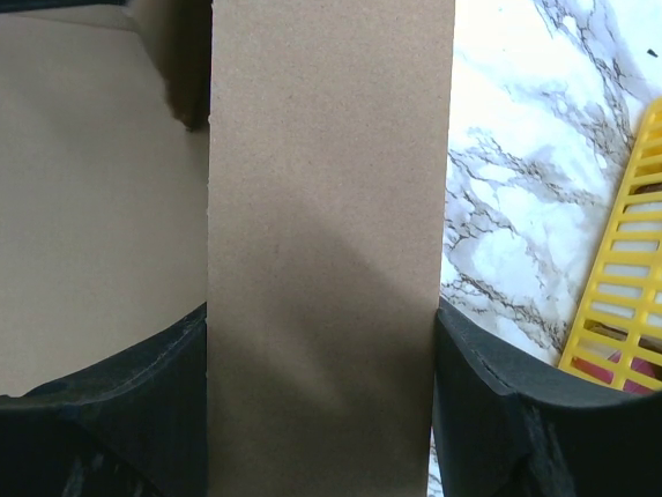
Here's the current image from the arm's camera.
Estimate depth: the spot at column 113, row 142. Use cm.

26.0 centimeters.

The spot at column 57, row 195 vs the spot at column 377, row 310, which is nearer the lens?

The spot at column 377, row 310.

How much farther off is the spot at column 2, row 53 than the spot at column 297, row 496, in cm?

12.3 centimeters.

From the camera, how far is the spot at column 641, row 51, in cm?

34.1 centimeters.

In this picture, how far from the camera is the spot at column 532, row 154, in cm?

32.5 centimeters.

